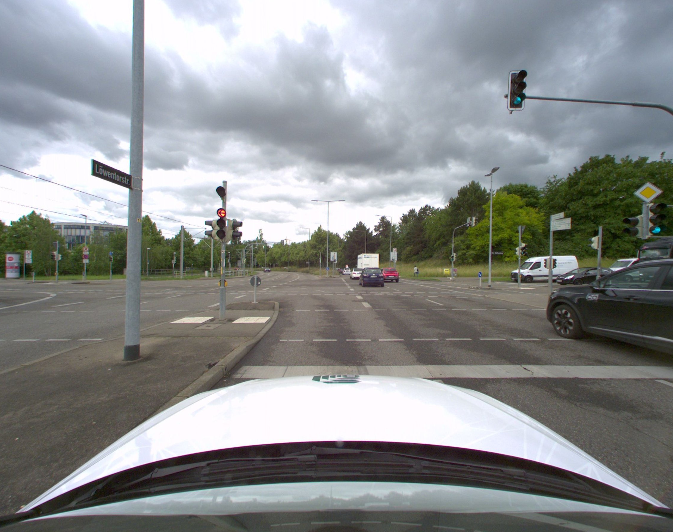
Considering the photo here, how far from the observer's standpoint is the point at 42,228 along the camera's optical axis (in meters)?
44.3

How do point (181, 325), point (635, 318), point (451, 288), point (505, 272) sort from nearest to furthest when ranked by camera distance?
point (635, 318) < point (181, 325) < point (451, 288) < point (505, 272)

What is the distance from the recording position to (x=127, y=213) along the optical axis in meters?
4.19

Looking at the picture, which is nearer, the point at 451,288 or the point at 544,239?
the point at 451,288

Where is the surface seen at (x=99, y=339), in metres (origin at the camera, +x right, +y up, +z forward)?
(-5.06, -1.55, 6.10)

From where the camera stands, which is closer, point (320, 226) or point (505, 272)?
point (505, 272)

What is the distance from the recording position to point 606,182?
42.0 m

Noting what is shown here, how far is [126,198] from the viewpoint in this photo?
13.5 ft

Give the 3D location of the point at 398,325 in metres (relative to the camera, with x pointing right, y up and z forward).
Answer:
(1.58, -1.50, 7.36)

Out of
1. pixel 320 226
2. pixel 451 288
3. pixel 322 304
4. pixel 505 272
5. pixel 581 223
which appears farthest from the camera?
pixel 320 226

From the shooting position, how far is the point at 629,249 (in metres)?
41.5

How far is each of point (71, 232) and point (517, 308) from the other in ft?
298

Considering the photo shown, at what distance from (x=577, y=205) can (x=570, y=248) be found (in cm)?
705

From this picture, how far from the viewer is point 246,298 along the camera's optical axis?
13.8 metres

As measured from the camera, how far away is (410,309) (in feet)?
33.5

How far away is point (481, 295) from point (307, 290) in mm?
10075

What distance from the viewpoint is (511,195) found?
48.7 metres

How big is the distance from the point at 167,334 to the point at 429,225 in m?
61.1

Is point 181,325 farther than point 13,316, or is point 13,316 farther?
point 13,316

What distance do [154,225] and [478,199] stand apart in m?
65.6

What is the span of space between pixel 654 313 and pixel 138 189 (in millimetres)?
8007

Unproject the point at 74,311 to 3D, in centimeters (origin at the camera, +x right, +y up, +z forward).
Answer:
(-941, -163, 1023)

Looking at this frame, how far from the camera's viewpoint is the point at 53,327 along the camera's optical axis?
24.6ft
